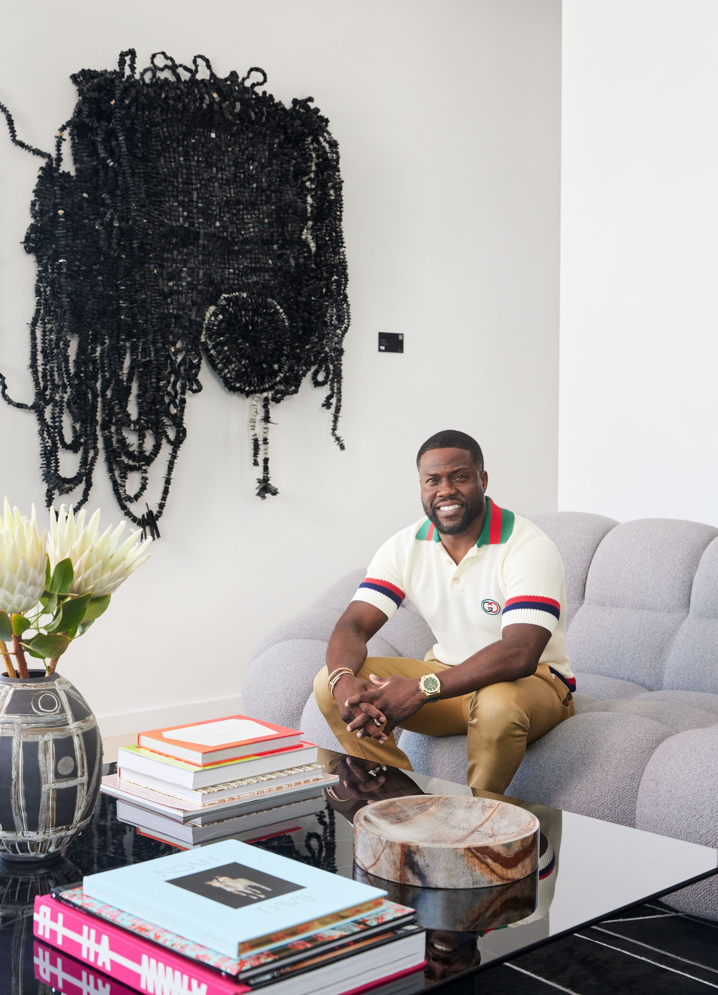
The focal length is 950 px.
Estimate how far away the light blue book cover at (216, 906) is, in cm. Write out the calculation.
Opposite edges: (83, 884), (384, 893)
Physical span ≈ 28.5 cm
Apparent span = √((384 - 83)² + (893 - 884)²) = 301 px
Distance from the camera = focal length · physical span / apparent span = 950 · 28.5 / 301 = 90.0 cm
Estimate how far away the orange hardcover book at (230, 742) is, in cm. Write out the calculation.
Opposite edges: (138, 744), (300, 732)
Physical span ≈ 23.8 cm
Apparent span = √((300 - 138)² + (744 - 732)²) = 162 px
Distance from the camera = focal length · physical span / apparent span = 950 · 23.8 / 162 = 139.6 cm
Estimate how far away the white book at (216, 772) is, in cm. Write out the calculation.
Opposite edges: (118, 766), (315, 761)
Physical span ≈ 28.2 cm
Apparent span = √((315 - 118)² + (766 - 761)²) = 197 px
Distance from the camera = focal length · physical span / apparent span = 950 · 28.2 / 197 = 136.0 cm
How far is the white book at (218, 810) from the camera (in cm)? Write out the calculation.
Opposite edges: (103, 792), (321, 794)
Physical span ≈ 31.1 cm
Apparent span = √((321 - 103)² + (794 - 792)²) = 218 px
Distance from the camera = focal length · physical span / apparent span = 950 · 31.1 / 218 = 135.5 cm
